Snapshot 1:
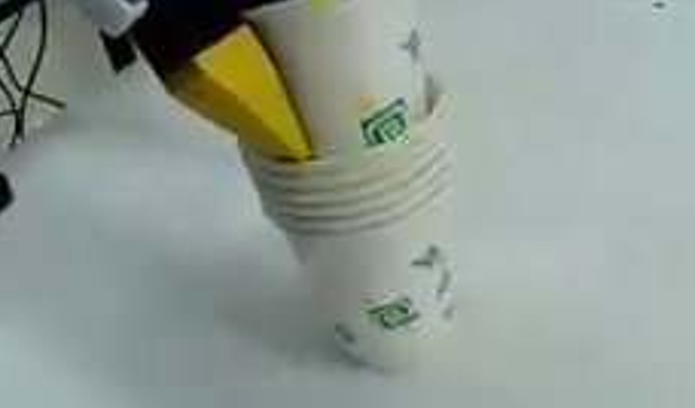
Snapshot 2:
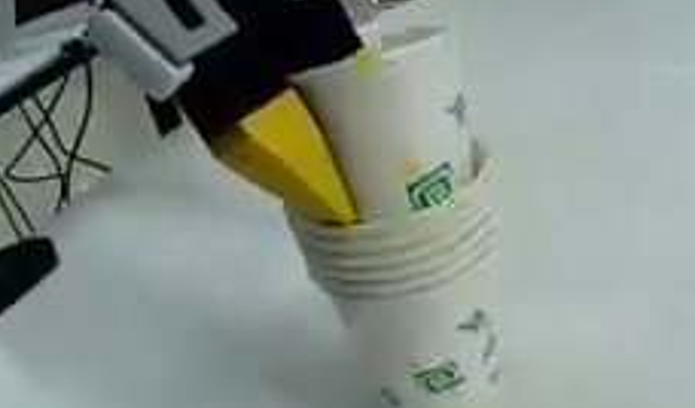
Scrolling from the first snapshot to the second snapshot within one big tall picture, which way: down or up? Up.
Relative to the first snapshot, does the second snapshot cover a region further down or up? Up.
